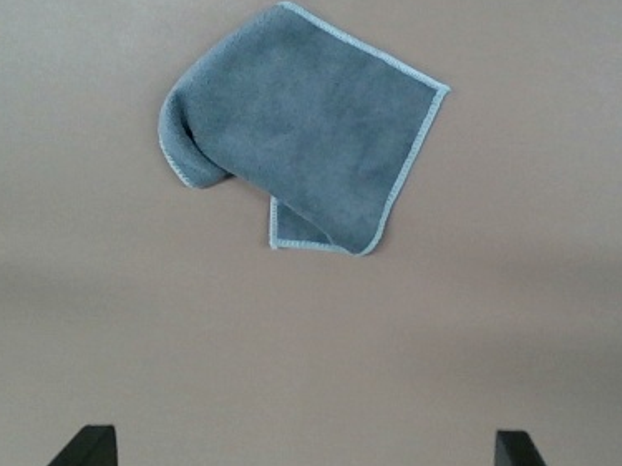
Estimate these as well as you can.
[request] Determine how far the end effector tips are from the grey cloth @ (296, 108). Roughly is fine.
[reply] Distance is 15 in.
